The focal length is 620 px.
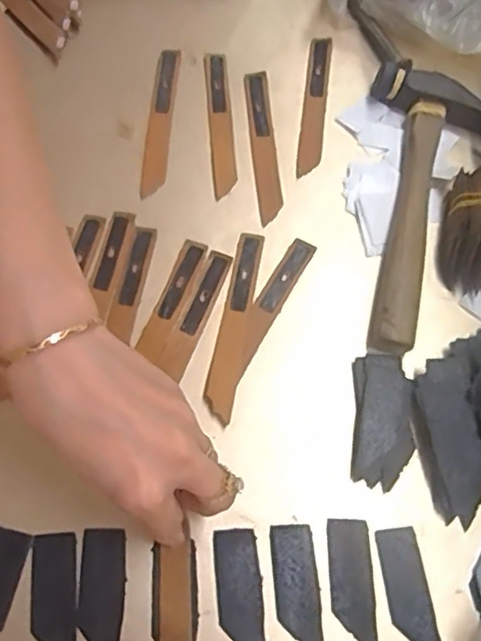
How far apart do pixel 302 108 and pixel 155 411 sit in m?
0.280

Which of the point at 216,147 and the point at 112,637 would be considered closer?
the point at 112,637

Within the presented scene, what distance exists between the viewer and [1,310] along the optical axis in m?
0.267

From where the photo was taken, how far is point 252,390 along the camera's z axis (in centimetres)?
37.3

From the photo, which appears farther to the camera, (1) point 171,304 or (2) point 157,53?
(2) point 157,53

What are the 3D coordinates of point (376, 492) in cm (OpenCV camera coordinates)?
(7.6, 9.7, 35.7)

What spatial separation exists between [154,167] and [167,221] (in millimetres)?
46

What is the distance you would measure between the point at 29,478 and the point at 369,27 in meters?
0.409

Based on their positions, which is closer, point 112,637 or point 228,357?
point 112,637

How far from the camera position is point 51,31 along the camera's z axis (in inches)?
17.67

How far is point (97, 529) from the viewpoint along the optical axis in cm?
33.2

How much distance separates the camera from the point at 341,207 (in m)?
0.430

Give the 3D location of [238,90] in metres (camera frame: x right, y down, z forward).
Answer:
(-0.002, -0.171, 0.455)

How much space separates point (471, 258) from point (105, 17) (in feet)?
1.064

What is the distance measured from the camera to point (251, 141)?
1.440ft

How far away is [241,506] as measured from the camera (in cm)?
34.6

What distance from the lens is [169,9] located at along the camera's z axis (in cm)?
47.7

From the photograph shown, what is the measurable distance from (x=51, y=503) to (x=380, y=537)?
181 millimetres

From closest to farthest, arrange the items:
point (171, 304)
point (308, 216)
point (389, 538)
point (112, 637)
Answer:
point (112, 637), point (389, 538), point (171, 304), point (308, 216)

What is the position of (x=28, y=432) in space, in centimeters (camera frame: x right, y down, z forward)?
(-12.0, 6.3, 34.4)

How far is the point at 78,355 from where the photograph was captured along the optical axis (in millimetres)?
269

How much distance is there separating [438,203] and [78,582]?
0.329 meters

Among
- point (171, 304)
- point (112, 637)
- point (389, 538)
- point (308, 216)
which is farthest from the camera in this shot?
point (308, 216)
